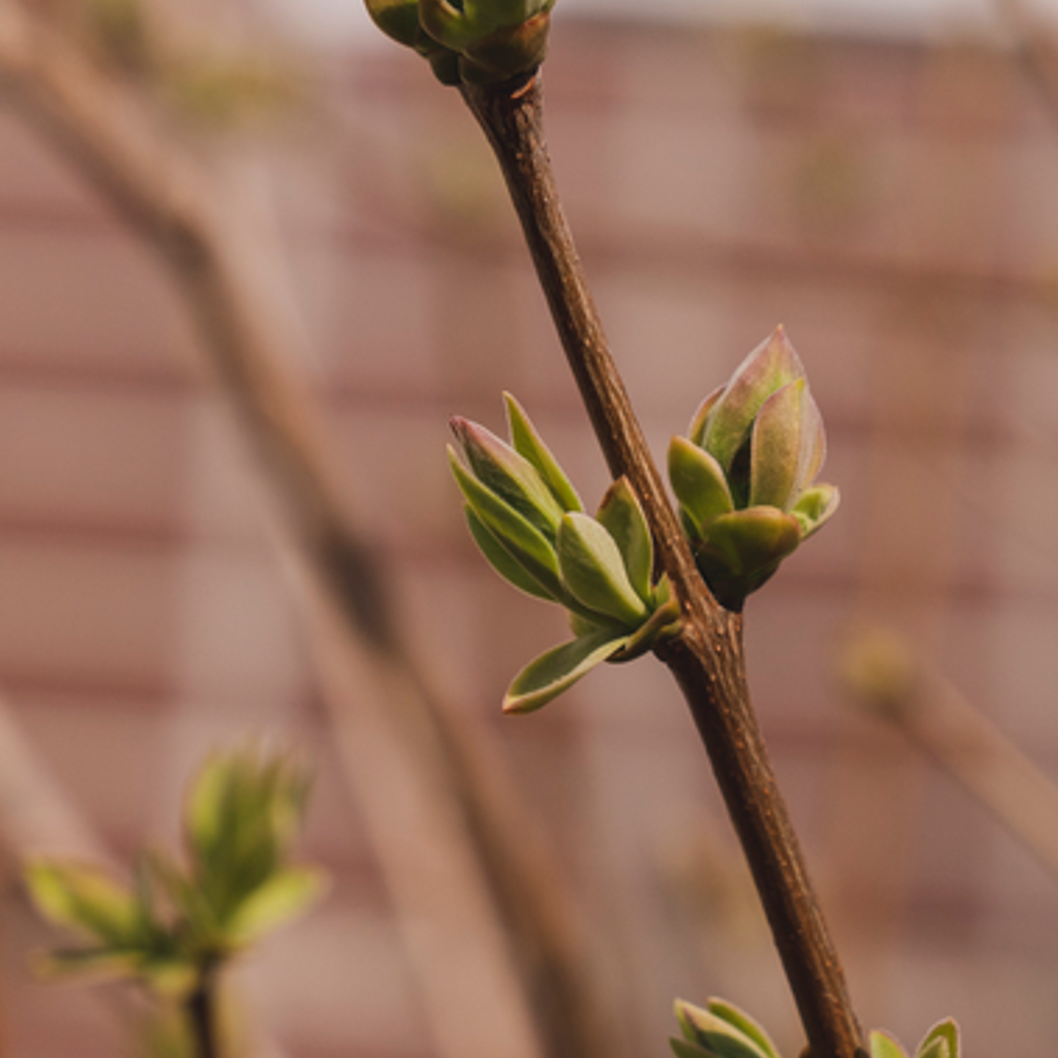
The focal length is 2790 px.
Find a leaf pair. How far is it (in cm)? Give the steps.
Location: (559, 554)
Opposite edges: (467, 420), (623, 660)
Size in pixels = √((623 − 467)² + (660 − 420)²) = 286 px
Real size ≈ 1.5 cm
Depth = focal length × real size ÷ size in pixels = 2790 × 1.5 ÷ 286 = 14.6 cm
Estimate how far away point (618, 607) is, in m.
0.143
